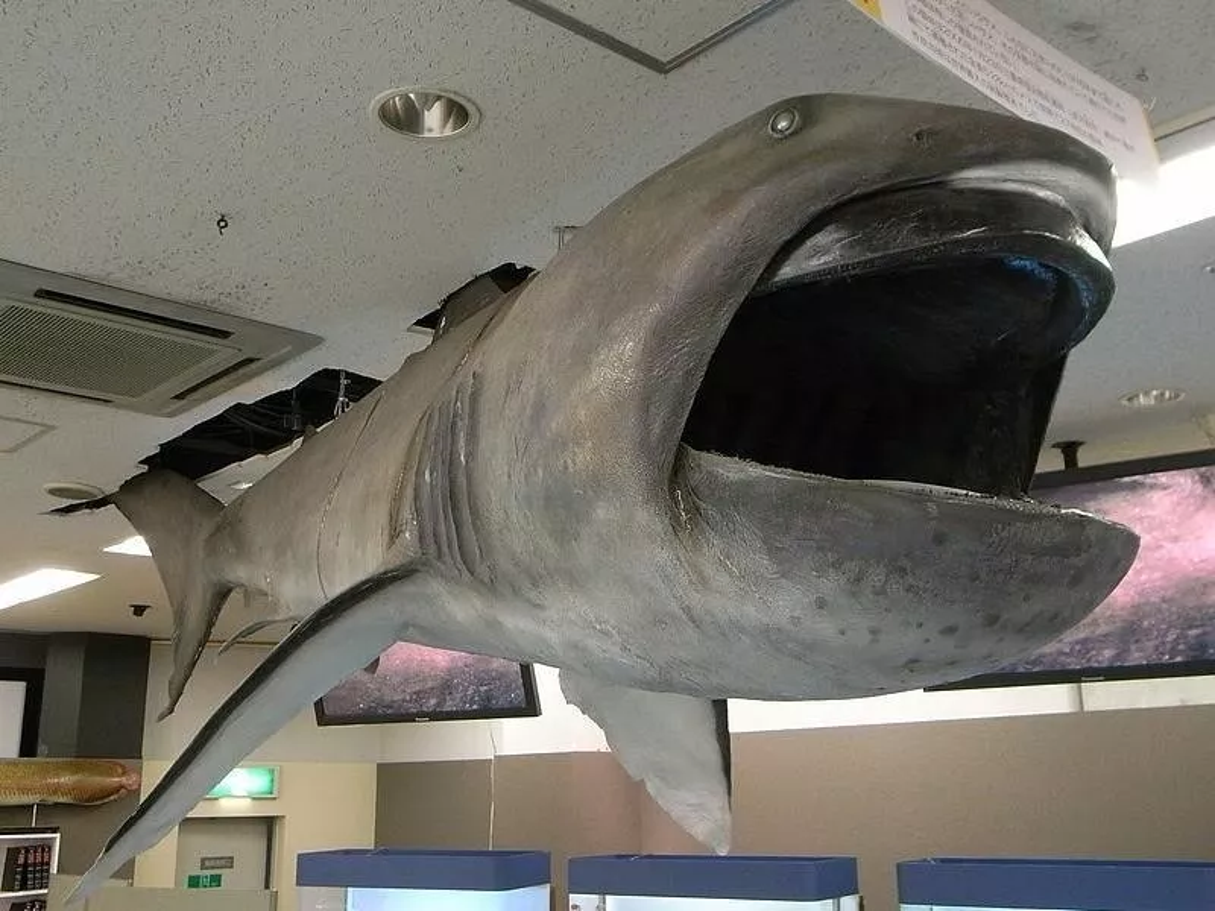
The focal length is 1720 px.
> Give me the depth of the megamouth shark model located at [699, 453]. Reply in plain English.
Measured from the camera, the megamouth shark model located at [699, 453] is 253.3 centimeters away.
